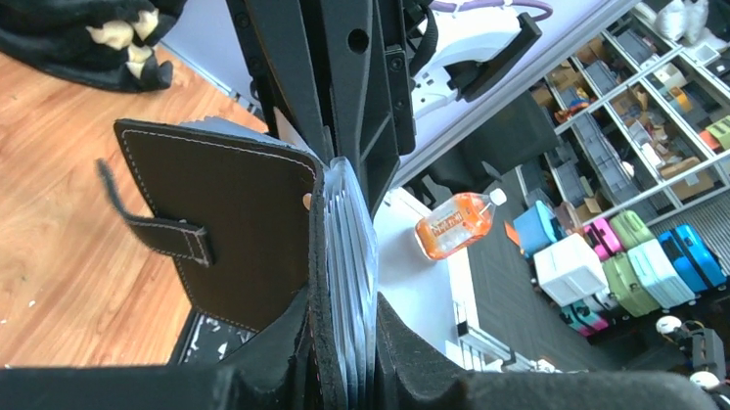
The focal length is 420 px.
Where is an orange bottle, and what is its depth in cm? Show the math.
Location: (456, 225)
Edge pixels: (419, 243), (505, 195)
Size in pixels = sqrt((505 - 419)^2 + (243 - 195)^2) = 98 px
Actual size ≈ 20.2 cm
Distance = focal length * actual size / size in pixels = 420 * 20.2 / 98 = 86.6 cm
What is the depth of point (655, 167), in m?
4.007
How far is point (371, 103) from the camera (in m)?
0.185
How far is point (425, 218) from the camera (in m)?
0.936
